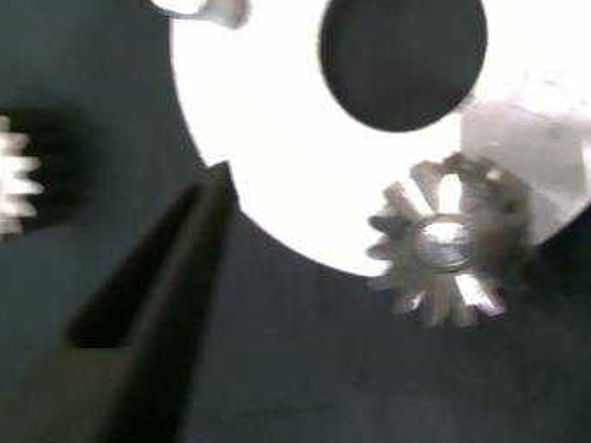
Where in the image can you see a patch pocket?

Patch pocket not visible

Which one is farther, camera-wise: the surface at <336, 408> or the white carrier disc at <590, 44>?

surface at <336, 408>

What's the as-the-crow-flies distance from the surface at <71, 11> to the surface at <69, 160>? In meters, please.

0.049

